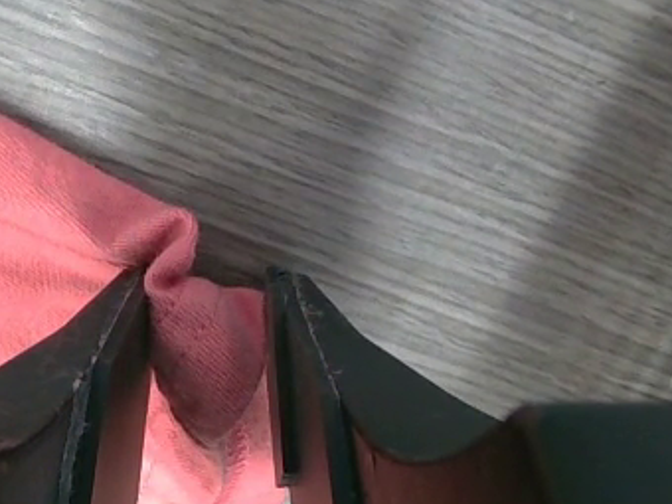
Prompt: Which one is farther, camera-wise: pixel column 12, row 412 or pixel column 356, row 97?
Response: Pixel column 356, row 97.

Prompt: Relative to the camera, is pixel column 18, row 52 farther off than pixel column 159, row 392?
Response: No.

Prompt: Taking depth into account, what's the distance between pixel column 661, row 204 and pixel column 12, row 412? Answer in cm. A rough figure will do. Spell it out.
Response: Thirteen centimetres.

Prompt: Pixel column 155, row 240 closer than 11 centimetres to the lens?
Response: No.

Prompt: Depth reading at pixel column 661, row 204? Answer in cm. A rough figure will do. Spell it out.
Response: Sixteen centimetres.

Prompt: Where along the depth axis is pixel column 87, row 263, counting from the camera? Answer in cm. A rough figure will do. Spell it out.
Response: Fourteen centimetres.

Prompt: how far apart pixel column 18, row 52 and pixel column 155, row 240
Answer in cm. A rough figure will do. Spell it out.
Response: Four centimetres.

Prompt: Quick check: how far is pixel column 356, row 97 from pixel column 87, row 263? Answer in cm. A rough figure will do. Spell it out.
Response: Six centimetres.

